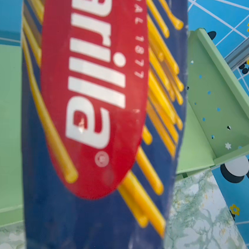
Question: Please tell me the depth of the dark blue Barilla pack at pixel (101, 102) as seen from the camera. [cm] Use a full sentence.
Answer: Looking through the camera, the dark blue Barilla pack at pixel (101, 102) is about 5.6 cm away.

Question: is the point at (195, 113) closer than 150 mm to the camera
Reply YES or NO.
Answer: NO

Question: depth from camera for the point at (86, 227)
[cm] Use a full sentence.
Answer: The point at (86, 227) is at a depth of 5.2 cm.

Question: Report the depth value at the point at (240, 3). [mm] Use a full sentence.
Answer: Looking through the camera, the point at (240, 3) is about 497 mm away.

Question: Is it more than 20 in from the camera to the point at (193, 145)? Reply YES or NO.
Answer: NO

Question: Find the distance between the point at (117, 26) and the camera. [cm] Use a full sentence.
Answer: In camera coordinates, the point at (117, 26) has a depth of 6.0 cm.

